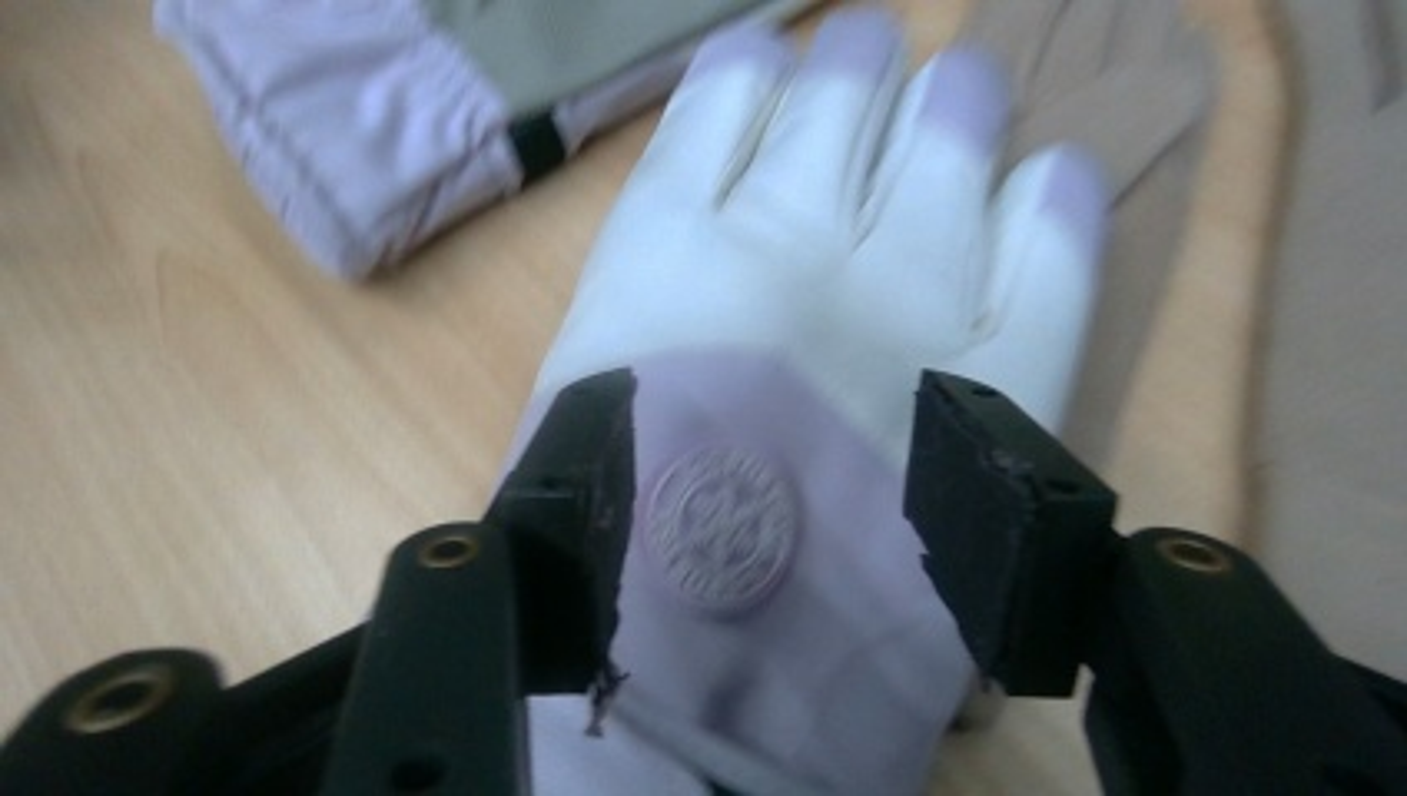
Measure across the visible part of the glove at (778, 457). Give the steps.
Physical size ≈ 15.3 cm
Endpoints: (674, 753), (913, 77)
Size in the image = √((913 − 674)² + (753 − 77)²) = 717 px
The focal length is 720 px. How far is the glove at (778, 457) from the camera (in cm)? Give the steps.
Depth = focal length × physical size ÷ size in the image = 720 × 15.3 ÷ 717 = 15.4 cm
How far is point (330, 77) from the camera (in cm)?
18.7
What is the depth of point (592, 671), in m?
0.075
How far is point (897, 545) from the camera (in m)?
0.129
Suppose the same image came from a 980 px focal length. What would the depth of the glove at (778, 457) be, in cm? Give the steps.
Depth = focal length × physical size ÷ size in the image = 980 × 15.3 ÷ 717 = 20.9 cm
